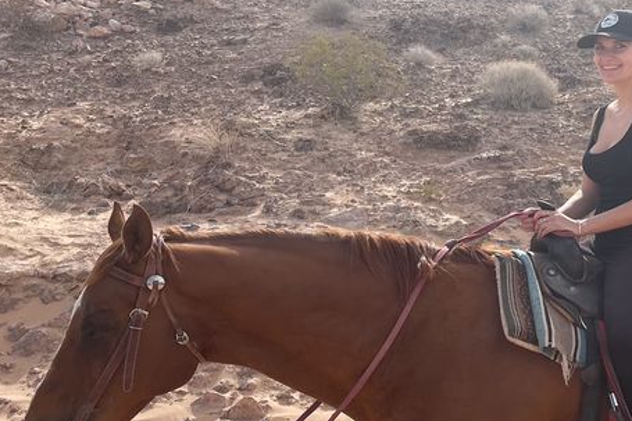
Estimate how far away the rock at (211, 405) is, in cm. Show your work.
Opposite edges: (190, 405), (227, 400)
True size ≈ 33.7 cm
Size in the image = √((227 − 190)² + (405 − 400)²) = 37 px
Focal length ≈ 750 px
Distance = focal length × true size ÷ size in the image = 750 × 33.7 ÷ 37 = 683.1 cm
